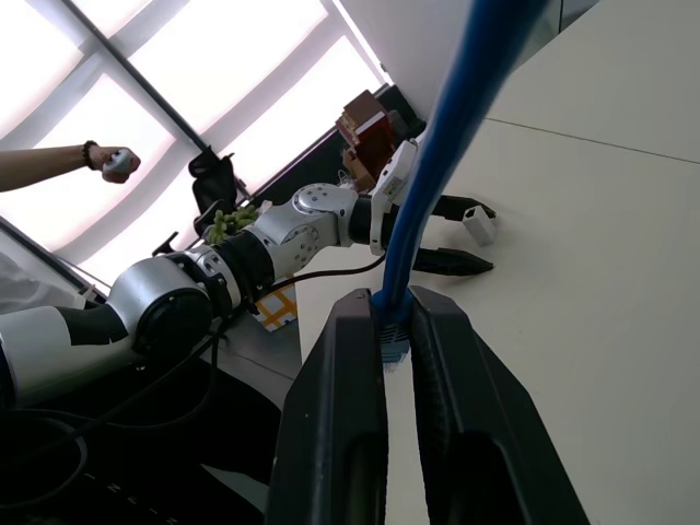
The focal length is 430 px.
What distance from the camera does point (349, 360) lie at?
6.7 cm

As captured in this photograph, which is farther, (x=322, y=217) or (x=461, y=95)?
(x=322, y=217)

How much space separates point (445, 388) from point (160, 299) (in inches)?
11.50

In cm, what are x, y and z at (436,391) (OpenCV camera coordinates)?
(1.4, 1.9, 6.5)

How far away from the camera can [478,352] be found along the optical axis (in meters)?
0.07

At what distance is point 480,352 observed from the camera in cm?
7.0

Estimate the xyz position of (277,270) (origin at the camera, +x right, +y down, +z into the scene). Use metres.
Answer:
(-0.060, 0.006, 0.391)

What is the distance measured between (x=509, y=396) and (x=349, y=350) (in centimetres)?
2.5

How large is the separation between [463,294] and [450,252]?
0.04 metres

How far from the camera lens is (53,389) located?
296 millimetres

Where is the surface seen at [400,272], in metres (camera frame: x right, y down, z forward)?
(0.011, 0.002, 0.084)

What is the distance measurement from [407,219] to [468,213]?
35.4cm

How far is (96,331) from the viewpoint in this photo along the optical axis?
0.31m

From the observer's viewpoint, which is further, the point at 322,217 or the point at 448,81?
the point at 322,217

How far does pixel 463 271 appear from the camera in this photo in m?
0.40

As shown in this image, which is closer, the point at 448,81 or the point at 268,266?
the point at 448,81

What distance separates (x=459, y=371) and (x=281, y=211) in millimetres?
364

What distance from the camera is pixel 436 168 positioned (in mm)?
61

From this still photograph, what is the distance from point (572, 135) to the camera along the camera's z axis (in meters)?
0.47

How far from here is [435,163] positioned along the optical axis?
0.198 ft

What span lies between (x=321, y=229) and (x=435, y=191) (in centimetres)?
35.7
